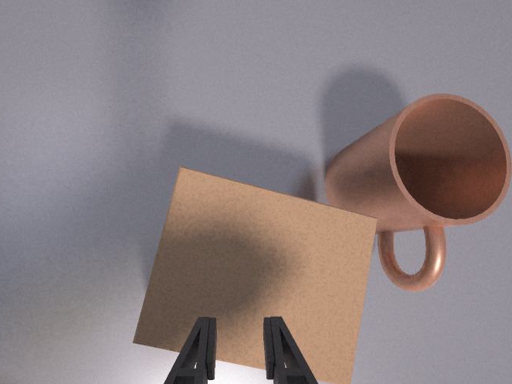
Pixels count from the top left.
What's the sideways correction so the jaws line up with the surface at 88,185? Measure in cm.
Left by 10.0 centimeters
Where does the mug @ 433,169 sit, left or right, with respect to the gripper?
Right
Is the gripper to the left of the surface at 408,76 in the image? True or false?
True
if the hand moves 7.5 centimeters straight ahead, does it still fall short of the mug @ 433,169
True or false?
True
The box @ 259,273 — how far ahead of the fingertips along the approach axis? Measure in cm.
Roughly 4.0 centimeters
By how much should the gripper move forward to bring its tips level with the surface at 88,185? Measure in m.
Roughly 0.123 meters
